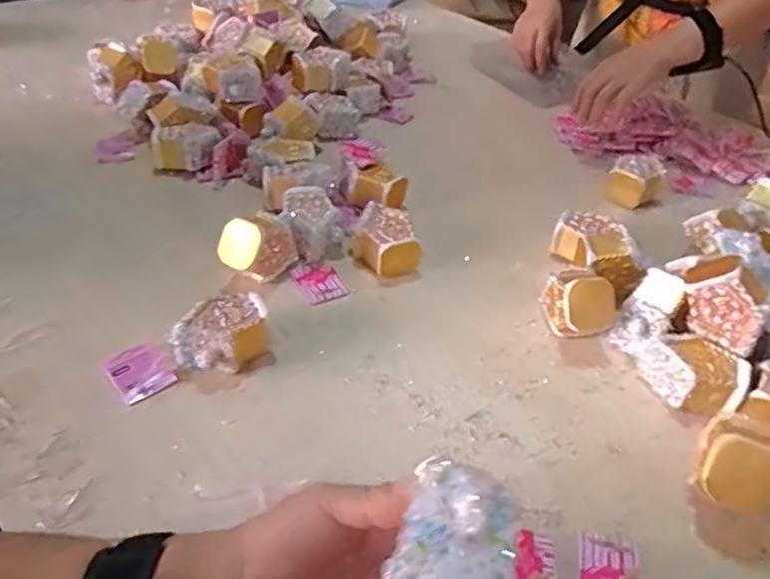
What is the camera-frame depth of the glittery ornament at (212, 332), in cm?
57.7
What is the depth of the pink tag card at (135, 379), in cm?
56.7
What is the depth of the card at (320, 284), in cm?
68.0
